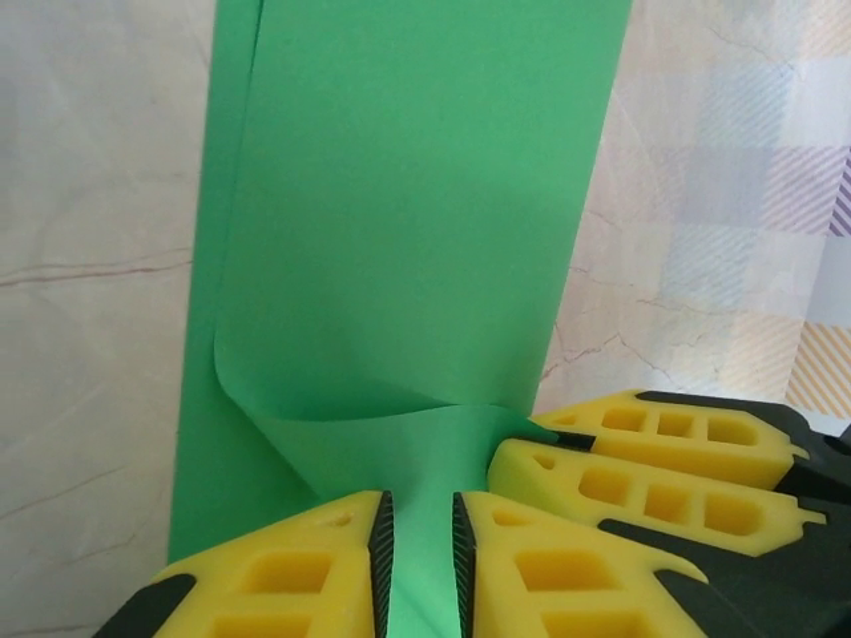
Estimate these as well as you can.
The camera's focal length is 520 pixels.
In the plane perpendicular to the gripper's axis, the tool must move to align with the green sheet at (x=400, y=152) by 0.1 in left and 2.3 in up.
The fingertips would come level with the green sheet after a forward move of 1.2 in.
